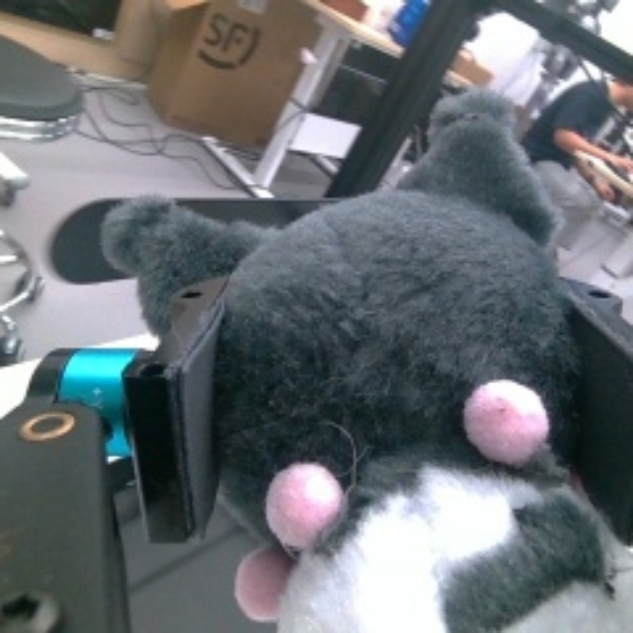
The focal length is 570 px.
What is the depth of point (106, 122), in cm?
212.1
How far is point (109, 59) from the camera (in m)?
2.428
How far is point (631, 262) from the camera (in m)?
2.553
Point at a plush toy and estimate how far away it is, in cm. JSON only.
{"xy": [396, 365], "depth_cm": 8.4}
